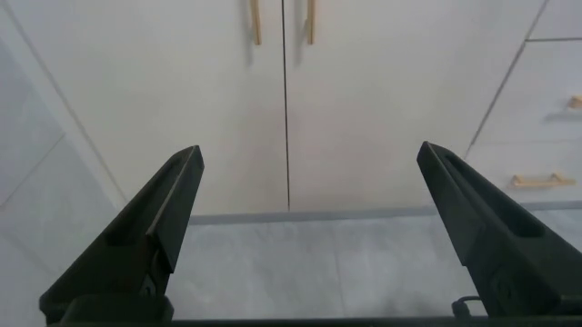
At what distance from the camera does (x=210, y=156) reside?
65.5 centimetres

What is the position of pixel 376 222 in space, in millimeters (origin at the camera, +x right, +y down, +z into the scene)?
(268, 177, 934)

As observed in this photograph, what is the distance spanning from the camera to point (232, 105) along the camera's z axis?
567 millimetres

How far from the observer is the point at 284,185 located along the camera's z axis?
0.743 m

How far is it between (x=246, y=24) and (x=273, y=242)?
0.624m

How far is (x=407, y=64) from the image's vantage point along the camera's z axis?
52.7 centimetres

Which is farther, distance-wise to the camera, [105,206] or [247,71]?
[105,206]

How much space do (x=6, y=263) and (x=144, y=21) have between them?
434mm

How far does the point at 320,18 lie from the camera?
464 mm

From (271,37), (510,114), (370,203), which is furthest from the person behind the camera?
(370,203)

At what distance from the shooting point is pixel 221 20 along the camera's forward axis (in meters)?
0.456

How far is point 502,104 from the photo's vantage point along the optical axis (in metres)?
0.604

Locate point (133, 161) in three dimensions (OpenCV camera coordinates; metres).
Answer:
(-0.348, -0.011, 0.646)

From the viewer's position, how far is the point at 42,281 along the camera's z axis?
0.516 m

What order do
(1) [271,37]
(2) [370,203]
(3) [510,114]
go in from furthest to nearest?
(2) [370,203] > (3) [510,114] > (1) [271,37]

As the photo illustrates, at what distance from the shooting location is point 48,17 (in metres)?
0.434

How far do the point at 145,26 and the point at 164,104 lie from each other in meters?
0.143

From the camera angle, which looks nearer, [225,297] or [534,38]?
[534,38]

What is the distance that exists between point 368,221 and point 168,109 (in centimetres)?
67.2

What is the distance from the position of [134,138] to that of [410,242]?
2.578ft

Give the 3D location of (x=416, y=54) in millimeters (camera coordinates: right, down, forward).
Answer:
(220, -196, 514)

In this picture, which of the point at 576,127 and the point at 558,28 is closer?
the point at 558,28

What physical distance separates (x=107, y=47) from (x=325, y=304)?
0.736m
